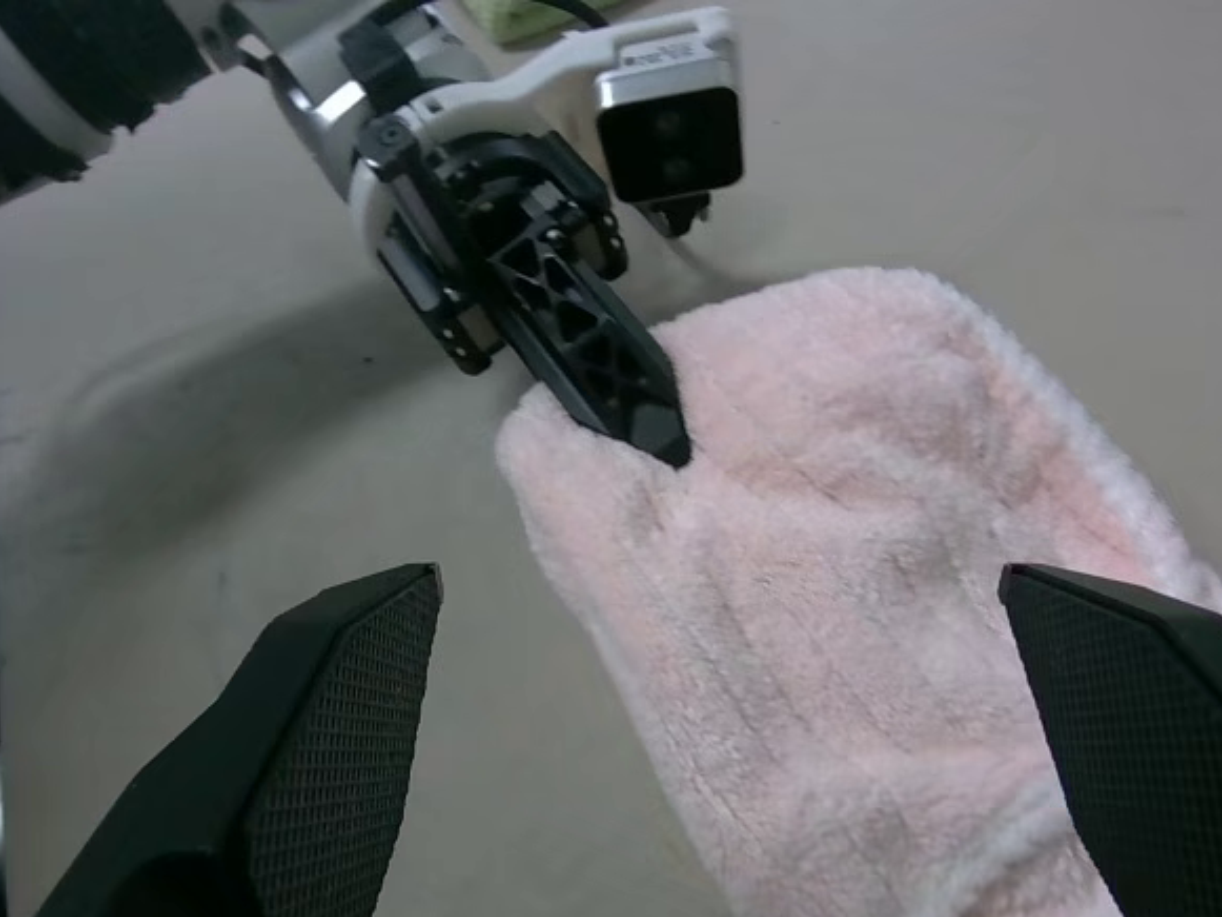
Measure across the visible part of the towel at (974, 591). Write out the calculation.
Physical span ~ 13.4 cm
Opposite edges: (661, 779), (1150, 486)
Apparent span = sqrt((1150 - 661)**2 + (779 - 486)**2) = 570 px
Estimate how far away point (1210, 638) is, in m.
0.07
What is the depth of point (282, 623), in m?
0.08
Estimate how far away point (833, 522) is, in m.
0.19
